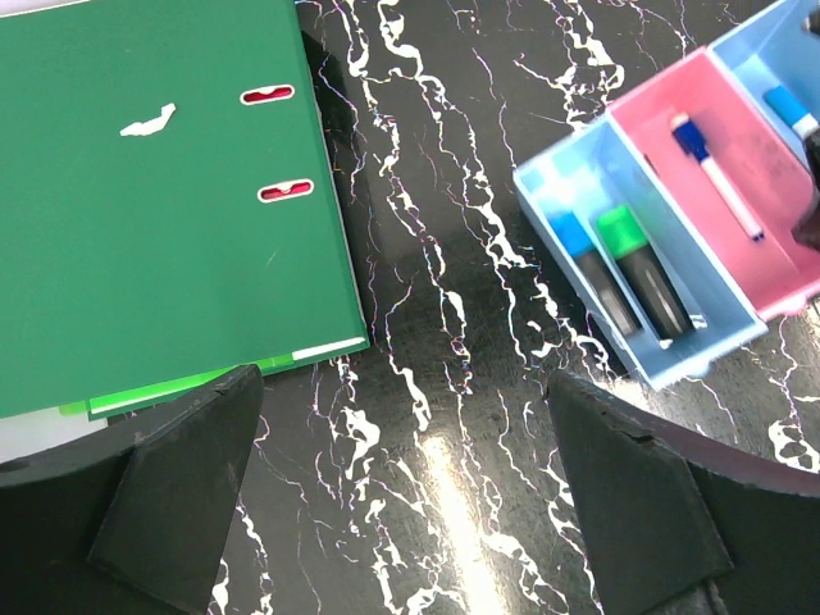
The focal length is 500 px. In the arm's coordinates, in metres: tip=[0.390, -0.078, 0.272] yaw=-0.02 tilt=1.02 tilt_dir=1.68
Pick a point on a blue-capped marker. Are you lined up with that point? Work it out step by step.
Blue-capped marker: at (687, 133)
Spot straight below the gripper: (473, 383)
Gap right in the picture ≈ 0.164 m
Gap up in the picture ≈ 0.187 m
Picture right, in the arm's axes = (cos(yaw), sin(yaw)) = (cos(-0.02), sin(-0.02)) = (1.000, -0.020)
Picture up, in the arm's axes = (-sin(yaw), cos(yaw)) = (0.020, 1.000)
Move = gap right × picture right + gap up × picture up = 0.164 × (1.000, -0.020) + 0.187 × (0.020, 1.000) = (0.168, 0.184) m
Goal = tip + move = (0.390, -0.078) + (0.168, 0.184) = (0.558, 0.106) m
Length of the move = √(0.168² + 0.184²) = 0.249 m
Lined up (within 0.02 m)? 0.249 ≥ 0.02, so no
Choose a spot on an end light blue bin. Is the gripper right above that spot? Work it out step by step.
End light blue bin: at (591, 173)
Spot straight below the gripper: (473, 383)
Gap right in the picture ≈ 0.094 m
Gap up in the picture ≈ 0.162 m
Picture right, in the arm's axes = (cos(yaw), sin(yaw)) = (cos(-0.02), sin(-0.02)) = (1.000, -0.020)
Picture up, in the arm's axes = (-sin(yaw), cos(yaw)) = (0.020, 1.000)
Move = gap right × picture right + gap up × picture up = 0.094 × (1.000, -0.020) + 0.162 × (0.020, 1.000) = (0.097, 0.160) m
Goal = tip + move = (0.390, -0.078) + (0.097, 0.160) = (0.487, 0.082) m
Length of the move = √(0.097² + 0.160²) = 0.187 m
Lined up (within 0.02 m)? 0.187 ≥ 0.02, so no
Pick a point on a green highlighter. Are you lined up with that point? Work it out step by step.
Green highlighter: at (622, 233)
Spot straight below the gripper: (473, 383)
Gap right in the picture ≈ 0.110 m
Gap up in the picture ≈ 0.107 m
Picture right, in the arm's axes = (cos(yaw), sin(yaw)) = (cos(-0.02), sin(-0.02)) = (1.000, -0.020)
Picture up, in the arm's axes = (-sin(yaw), cos(yaw)) = (0.020, 1.000)
Move = gap right × picture right + gap up × picture up = 0.110 × (1.000, -0.020) + 0.107 × (0.020, 1.000) = (0.112, 0.105) m
Goal = tip + move = (0.390, -0.078) + (0.112, 0.105) = (0.502, 0.027) m
Length of the move = √(0.112² + 0.105²) = 0.154 m
Lined up (within 0.02 m)? 0.154 ≥ 0.02, so no
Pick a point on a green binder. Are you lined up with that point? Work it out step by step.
Green binder: at (174, 255)
Spot straight below the gripper: (473, 383)
Gap right in the picture ≈ -0.204 m
Gap up in the picture ≈ 0.087 m
Picture right, in the arm's axes = (cos(yaw), sin(yaw)) = (cos(-0.02), sin(-0.02)) = (1.000, -0.020)
Picture up, in the arm's axes = (-sin(yaw), cos(yaw)) = (0.020, 1.000)
Move = gap right × picture right + gap up × picture up = -0.204 × (1.000, -0.020) + 0.087 × (0.020, 1.000) = (-0.202, 0.091) m
Goal = tip + move = (0.390, -0.078) + (-0.202, 0.091) = (0.188, 0.013) m
Length of the move = √((-0.202)² + 0.091²) = 0.222 m
Lined up (within 0.02 m)? 0.222 ≥ 0.02, so no
